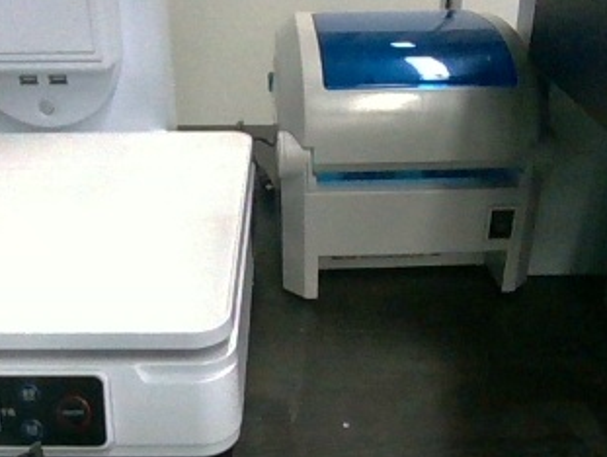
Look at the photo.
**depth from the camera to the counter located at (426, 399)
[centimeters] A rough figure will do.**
46 centimeters, roughly.

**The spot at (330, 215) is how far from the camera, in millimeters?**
Depth: 525 millimeters.

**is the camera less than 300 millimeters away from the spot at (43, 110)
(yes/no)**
no

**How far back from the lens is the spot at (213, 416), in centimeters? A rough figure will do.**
I'd estimate 38 centimeters.

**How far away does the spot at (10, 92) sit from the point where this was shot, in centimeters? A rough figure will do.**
Somewhere near 66 centimeters.

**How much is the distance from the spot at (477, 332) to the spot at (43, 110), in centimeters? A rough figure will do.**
That's roughly 40 centimeters.

